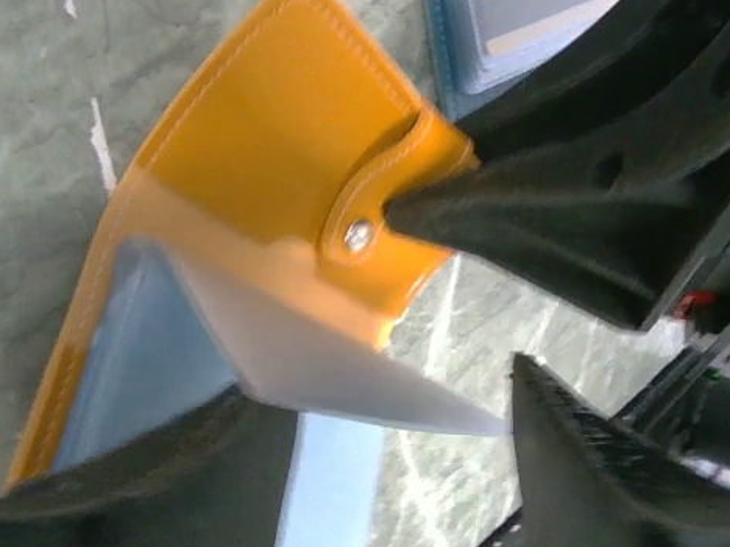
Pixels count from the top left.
### Guess how far the spot at pixel (591, 150) is from the lens.
0.141 meters

### Checking: how far is the spot at pixel (194, 200) from my camera right now?
0.167 meters

### Check which of the spot at pixel (269, 398) and the spot at pixel (613, 293) is farther from the camera.
the spot at pixel (613, 293)

### Estimate the camera's range to the spot at pixel (707, 3).
0.131 meters

### Can you tell how far the spot at pixel (178, 42) is from the camera?
0.158 meters

### how far away is the spot at pixel (124, 45) from the camera in this shot
0.150 meters

### Say how far the spot at pixel (591, 150) is from the spot at pixel (124, 45).
0.103 meters

